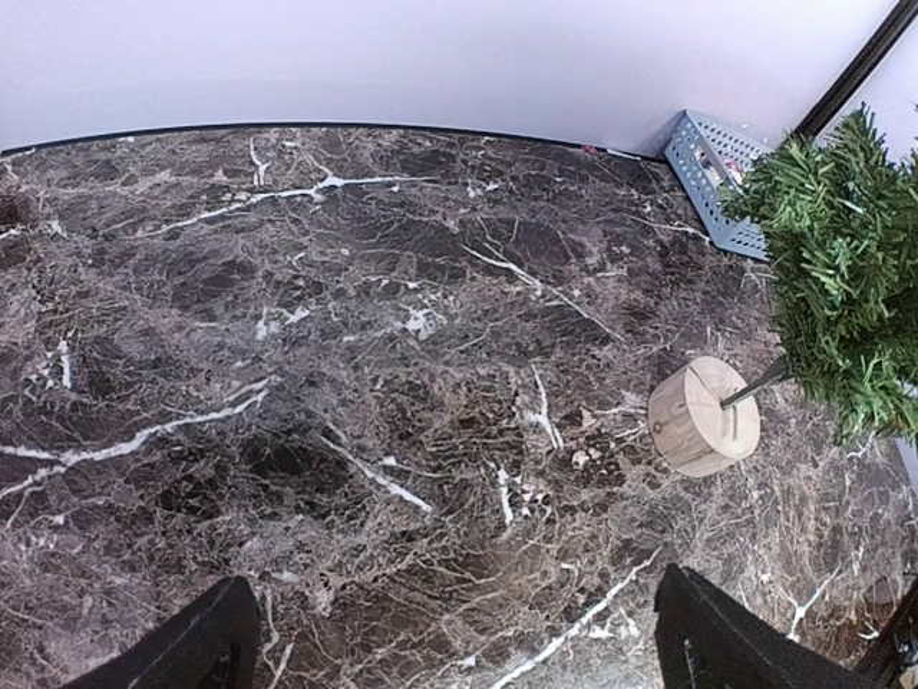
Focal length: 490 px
(1) up or down, gripper frame, gripper line to the tree, how far
Solution: Up by 7.5 centimeters
(2) The tree sideways from the fingers: how far?
Solution: Right by 19.4 centimeters
